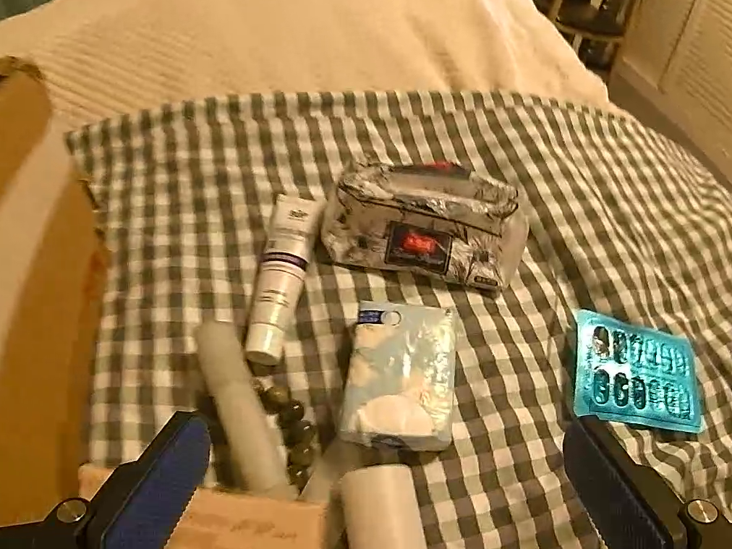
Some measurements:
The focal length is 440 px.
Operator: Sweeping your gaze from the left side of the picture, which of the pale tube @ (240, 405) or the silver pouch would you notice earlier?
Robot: The pale tube.
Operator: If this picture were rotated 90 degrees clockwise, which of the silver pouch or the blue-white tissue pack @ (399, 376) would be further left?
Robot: The blue-white tissue pack.
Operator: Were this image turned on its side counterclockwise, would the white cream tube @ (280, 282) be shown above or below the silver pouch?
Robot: Below.
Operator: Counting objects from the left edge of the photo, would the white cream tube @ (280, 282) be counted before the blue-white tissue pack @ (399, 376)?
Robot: Yes.
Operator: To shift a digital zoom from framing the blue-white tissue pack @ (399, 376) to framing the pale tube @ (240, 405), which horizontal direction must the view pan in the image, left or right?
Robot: Left.
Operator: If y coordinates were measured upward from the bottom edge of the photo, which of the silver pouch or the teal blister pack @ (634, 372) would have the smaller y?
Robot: The teal blister pack.
